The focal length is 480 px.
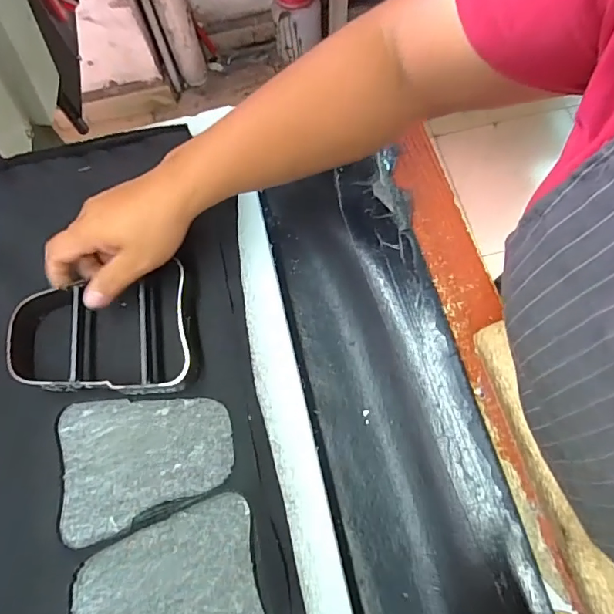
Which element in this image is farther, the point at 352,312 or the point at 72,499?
the point at 352,312

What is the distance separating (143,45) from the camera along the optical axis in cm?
166.4

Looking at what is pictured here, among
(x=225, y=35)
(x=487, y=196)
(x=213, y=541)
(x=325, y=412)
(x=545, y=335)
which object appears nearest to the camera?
(x=545, y=335)

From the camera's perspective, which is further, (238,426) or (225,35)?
(225,35)

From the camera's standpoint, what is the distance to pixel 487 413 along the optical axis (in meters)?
0.401

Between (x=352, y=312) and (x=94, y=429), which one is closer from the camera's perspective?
(x=94, y=429)

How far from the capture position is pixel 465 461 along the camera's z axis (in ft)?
1.266

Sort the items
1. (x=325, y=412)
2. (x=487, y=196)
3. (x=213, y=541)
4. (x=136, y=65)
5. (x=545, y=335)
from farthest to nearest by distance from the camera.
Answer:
(x=136, y=65) → (x=487, y=196) → (x=325, y=412) → (x=213, y=541) → (x=545, y=335)

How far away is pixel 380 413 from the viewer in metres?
0.423

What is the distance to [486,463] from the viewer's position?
0.380 m

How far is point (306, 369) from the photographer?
448mm

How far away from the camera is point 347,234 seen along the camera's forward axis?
474mm

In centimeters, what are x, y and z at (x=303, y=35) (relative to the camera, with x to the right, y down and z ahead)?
(-1.2, -98.7, 175.7)

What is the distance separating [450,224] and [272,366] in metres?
0.224

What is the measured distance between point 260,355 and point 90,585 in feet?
0.703

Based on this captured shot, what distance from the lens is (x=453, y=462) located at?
0.390 m

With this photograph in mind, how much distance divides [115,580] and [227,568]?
86 millimetres

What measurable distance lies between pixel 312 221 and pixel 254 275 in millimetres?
93

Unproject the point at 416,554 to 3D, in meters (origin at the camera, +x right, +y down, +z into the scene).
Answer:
(0.087, 0.198, 0.382)

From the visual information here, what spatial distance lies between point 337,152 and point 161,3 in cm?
159.4

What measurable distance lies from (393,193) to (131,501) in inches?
14.27

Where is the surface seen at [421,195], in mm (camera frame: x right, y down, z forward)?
(116, -113, 488)

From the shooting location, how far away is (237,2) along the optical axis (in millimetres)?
1805
